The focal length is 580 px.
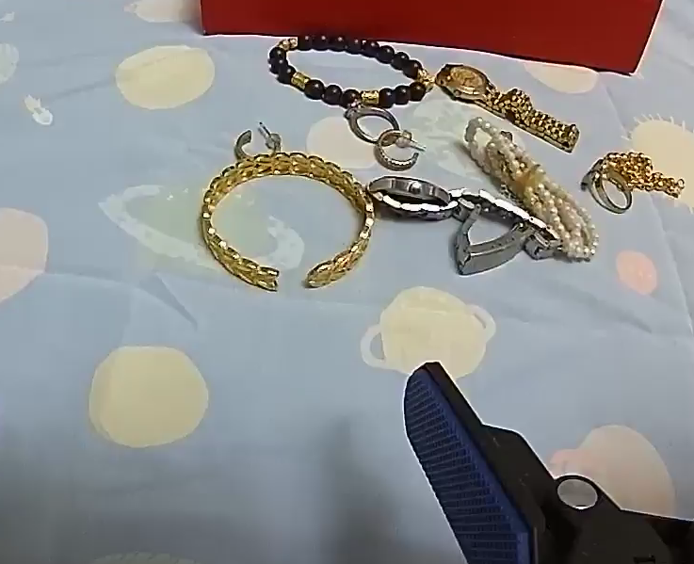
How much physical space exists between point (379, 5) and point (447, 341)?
0.17m

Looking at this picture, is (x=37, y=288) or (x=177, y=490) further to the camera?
(x=37, y=288)

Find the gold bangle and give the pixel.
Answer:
(284, 215)

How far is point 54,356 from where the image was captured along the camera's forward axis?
0.16 metres

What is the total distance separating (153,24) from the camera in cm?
26.6

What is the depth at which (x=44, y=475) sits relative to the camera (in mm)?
140

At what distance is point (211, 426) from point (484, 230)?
119 millimetres

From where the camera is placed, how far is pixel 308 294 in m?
0.19

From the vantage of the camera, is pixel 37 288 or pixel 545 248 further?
pixel 545 248

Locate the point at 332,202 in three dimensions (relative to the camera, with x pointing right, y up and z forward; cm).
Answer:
(-0.5, 2.9, 21.1)

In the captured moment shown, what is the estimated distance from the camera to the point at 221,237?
0.643 feet

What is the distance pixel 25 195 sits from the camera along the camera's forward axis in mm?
195

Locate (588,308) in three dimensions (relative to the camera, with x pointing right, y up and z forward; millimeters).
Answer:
(87, -11, 198)

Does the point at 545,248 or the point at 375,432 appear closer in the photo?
the point at 375,432

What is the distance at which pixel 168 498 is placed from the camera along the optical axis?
14.4 cm

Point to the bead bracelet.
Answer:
[341,70]

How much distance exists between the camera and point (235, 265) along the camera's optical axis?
187 millimetres

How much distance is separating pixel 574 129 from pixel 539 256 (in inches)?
3.07

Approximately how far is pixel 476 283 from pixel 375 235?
0.04m
